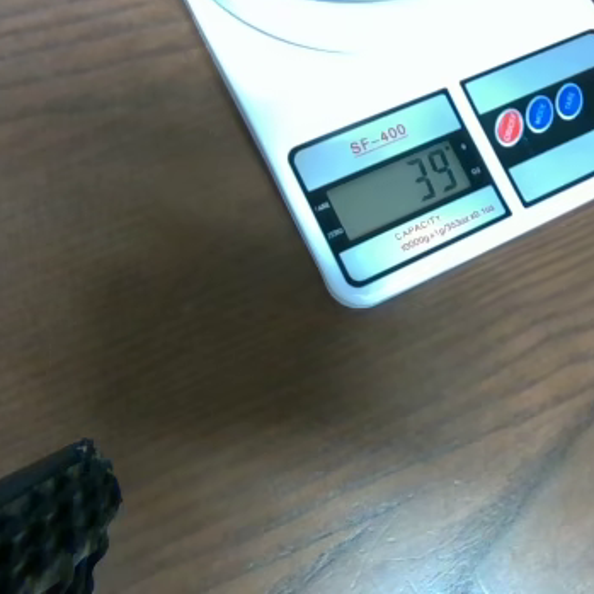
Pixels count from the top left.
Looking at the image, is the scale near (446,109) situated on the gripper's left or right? right
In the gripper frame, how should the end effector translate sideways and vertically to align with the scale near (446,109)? 2.7 centimetres right, 4.1 centimetres up
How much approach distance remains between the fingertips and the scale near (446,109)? 14.7 centimetres
